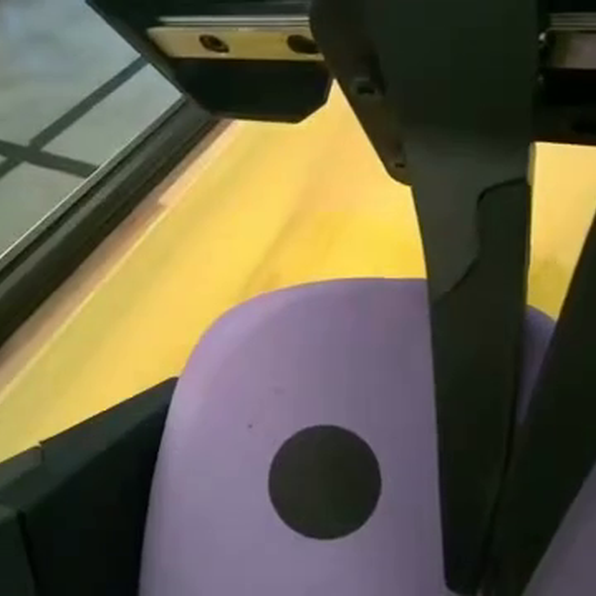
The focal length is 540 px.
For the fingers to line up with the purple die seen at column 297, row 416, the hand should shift 1.7 cm left.
